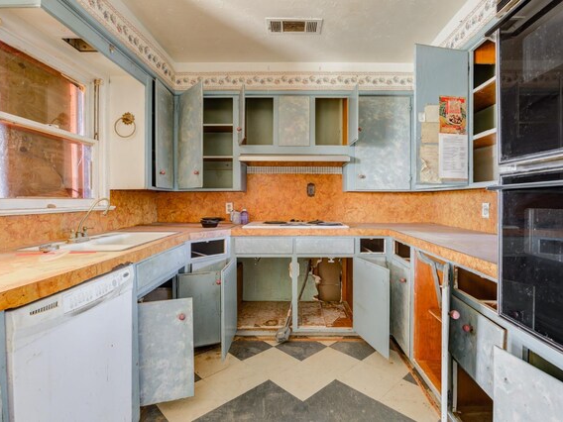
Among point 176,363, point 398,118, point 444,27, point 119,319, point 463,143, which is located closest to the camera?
point 119,319

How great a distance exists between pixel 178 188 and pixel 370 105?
2.03m

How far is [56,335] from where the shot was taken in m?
0.89

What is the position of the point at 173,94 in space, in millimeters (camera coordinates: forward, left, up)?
(2650, 1048, 1147)

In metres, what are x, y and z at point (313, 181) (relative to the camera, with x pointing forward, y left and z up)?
(2.85, -0.36, 0.32)

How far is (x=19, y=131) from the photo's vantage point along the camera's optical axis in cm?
149

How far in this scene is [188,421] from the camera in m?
1.41

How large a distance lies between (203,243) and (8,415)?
4.96 ft

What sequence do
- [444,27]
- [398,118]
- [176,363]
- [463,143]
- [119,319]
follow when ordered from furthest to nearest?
1. [398,118]
2. [444,27]
3. [463,143]
4. [176,363]
5. [119,319]

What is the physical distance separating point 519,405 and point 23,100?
8.29 feet

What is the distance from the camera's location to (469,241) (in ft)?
4.88

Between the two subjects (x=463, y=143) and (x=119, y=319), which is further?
(x=463, y=143)

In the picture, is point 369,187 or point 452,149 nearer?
point 452,149

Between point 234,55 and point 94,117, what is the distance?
134cm

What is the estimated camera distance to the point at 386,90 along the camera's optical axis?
2.54m

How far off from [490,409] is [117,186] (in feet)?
9.14

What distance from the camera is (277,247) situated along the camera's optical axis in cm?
222

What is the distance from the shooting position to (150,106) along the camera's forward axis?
2221mm

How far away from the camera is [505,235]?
2.58 ft

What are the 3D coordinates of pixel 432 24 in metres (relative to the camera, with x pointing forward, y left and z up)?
(2.05, -1.22, 1.50)

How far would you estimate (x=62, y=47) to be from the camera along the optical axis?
1.65 m

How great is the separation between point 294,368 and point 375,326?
0.63 metres
